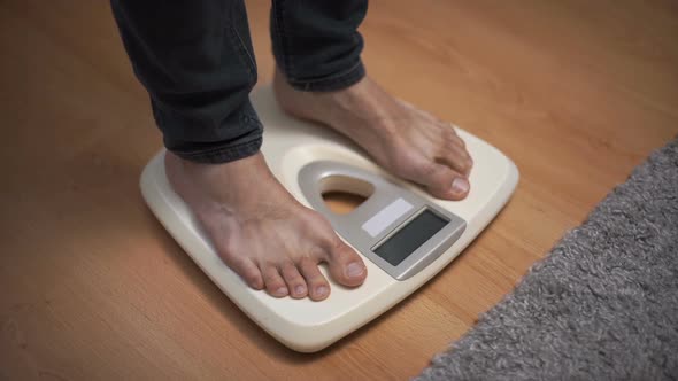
Taking depth into account, the digital display screen at pixel [410, 236] and the white bathroom scale at pixel [369, 227] are 1.7 inches apart.
The distance from the camera to the digital display screen is 40.1 inches.
Of pixel [602, 316] and pixel [575, 150], the shallower in depth is pixel [602, 316].
The white bathroom scale appears at a camera distance of 40.2 inches.
The depth of pixel [313, 75] is 41.0 inches.
